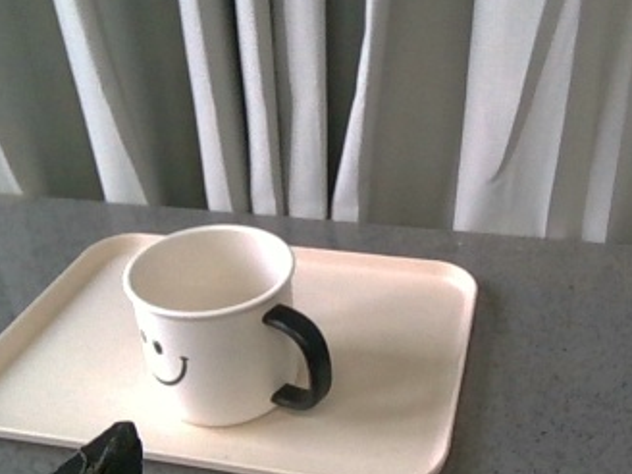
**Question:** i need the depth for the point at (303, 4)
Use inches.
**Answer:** 22.2 inches or so.

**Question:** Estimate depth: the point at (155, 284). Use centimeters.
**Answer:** Around 45.3 centimeters.

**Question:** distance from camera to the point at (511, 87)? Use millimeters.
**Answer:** I'd say 541 millimeters.

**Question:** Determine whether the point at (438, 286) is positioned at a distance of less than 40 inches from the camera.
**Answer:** yes

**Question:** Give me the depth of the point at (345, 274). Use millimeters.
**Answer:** Close to 581 millimeters.

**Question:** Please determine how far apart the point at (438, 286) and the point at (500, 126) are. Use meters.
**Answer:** About 0.127 meters, straight-line.

